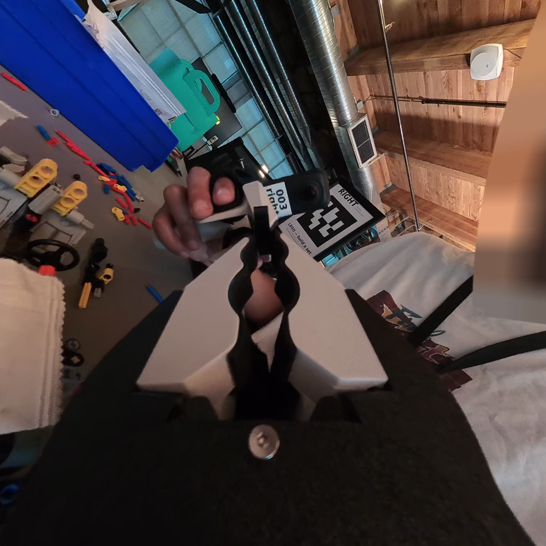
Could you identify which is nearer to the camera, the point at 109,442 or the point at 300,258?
the point at 109,442

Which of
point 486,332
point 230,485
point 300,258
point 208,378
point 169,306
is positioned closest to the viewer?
point 230,485

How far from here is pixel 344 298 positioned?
9.3 cm

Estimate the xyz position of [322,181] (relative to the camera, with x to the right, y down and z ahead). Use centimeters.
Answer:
(5.5, -10.3, 27.8)

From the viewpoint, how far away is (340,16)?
3.353 meters

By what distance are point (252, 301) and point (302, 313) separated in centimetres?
36.3

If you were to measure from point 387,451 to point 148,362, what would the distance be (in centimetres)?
6.1

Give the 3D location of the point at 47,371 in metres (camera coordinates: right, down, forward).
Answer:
(-0.078, 0.034, 0.086)

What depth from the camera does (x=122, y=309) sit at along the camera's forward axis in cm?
20.5

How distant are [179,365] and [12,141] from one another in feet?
0.943

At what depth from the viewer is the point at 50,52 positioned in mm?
283

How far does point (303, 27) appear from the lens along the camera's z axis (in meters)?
2.978

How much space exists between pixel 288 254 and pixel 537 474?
27.8 centimetres

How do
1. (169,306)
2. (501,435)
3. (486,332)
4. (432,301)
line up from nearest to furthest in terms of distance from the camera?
(169,306)
(501,435)
(486,332)
(432,301)

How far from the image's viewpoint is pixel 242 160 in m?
1.514

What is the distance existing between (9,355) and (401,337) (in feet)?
0.409

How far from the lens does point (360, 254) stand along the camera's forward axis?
17.37 inches

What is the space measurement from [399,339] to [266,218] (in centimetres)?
9.2

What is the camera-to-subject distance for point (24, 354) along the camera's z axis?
0.273 feet

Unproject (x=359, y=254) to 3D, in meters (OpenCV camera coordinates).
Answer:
(0.153, -0.034, 0.443)

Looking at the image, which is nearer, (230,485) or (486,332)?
(230,485)

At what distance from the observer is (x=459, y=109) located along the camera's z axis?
2955 mm

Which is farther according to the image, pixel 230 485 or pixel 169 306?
pixel 169 306
